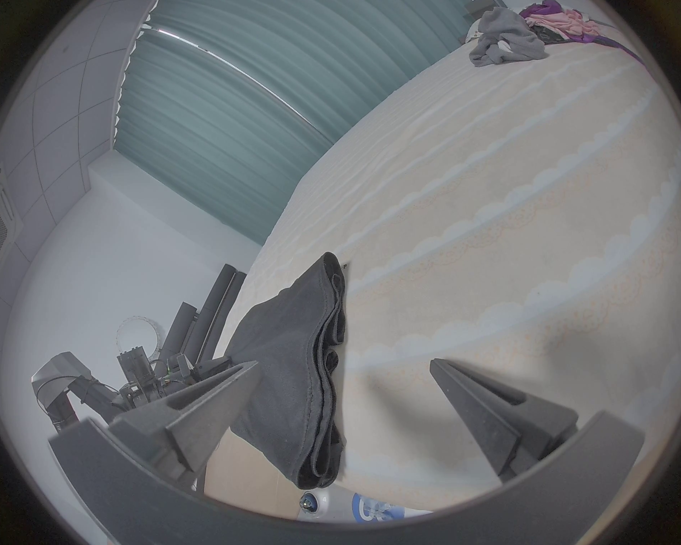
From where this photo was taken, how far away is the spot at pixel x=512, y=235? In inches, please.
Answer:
That's 3.6 in.
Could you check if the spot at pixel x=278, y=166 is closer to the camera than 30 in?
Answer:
No.
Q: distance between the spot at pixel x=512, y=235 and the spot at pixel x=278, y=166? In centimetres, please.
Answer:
I'd say 188.0 cm.
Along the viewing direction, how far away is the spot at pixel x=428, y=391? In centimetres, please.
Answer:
Roughly 8.9 cm from the viewpoint.
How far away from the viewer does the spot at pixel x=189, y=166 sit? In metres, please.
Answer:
The camera is 1.505 m from the spot at pixel x=189, y=166.
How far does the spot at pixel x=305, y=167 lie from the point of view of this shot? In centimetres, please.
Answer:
The spot at pixel x=305, y=167 sits about 154.3 cm away.
